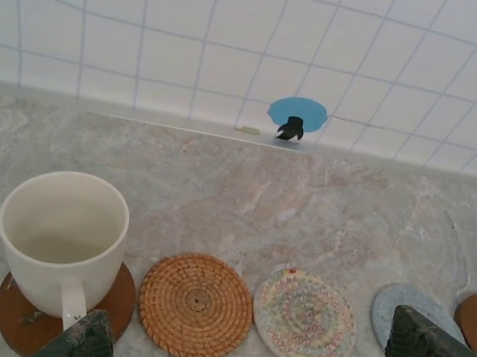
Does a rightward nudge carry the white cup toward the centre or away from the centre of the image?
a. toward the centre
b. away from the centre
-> a
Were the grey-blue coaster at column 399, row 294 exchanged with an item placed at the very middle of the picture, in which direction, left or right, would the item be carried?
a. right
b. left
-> a
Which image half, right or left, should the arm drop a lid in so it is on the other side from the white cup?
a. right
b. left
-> a
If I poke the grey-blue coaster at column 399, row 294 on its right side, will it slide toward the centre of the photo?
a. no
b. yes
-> b
